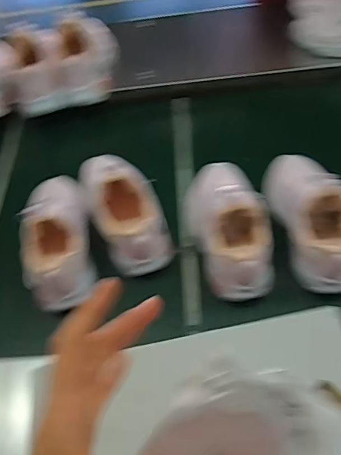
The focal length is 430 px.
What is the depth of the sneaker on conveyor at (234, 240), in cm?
57.1
